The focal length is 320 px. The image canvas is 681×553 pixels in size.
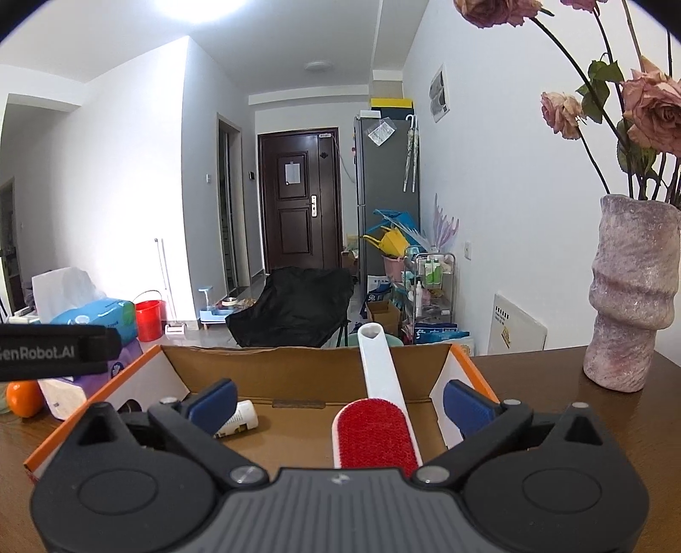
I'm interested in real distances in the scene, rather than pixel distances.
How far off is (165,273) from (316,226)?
8.251 feet

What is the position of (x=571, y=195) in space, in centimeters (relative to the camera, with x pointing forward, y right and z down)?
(69.5, 66.3, -32.4)

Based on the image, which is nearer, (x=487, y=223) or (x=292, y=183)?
(x=487, y=223)

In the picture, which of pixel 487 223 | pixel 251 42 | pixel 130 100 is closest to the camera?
pixel 487 223

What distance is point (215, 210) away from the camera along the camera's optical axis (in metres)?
3.01

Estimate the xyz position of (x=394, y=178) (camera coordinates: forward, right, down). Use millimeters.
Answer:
(2652, 468, -1150)

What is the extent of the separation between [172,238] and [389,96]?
2.71 metres

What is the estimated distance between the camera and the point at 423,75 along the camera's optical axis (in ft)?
6.57

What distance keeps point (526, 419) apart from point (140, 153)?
304.6cm

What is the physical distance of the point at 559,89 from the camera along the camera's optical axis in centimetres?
60.2

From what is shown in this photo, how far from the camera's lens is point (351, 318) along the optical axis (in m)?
2.69

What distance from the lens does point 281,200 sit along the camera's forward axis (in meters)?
4.37

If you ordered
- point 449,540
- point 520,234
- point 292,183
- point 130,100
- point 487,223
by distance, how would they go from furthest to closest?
point 292,183 > point 130,100 > point 487,223 > point 520,234 > point 449,540

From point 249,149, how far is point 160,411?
4.52 metres

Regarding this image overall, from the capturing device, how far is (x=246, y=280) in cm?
384.6

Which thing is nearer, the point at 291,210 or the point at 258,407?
the point at 258,407

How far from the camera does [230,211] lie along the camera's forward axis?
3506 mm

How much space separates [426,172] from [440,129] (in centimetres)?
53.4

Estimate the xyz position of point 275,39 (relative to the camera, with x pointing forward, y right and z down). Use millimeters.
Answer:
(2204, -646, -2601)

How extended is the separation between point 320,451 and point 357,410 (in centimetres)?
8.1

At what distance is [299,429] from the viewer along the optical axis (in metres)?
0.29

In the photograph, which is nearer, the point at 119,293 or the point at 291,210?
the point at 119,293

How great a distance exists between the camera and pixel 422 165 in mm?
2480
